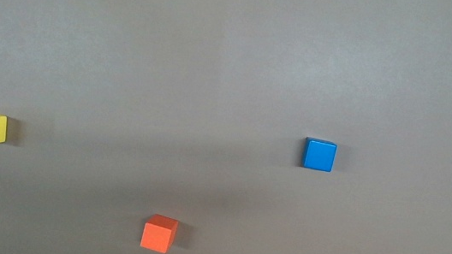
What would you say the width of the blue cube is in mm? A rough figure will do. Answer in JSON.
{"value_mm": 59}

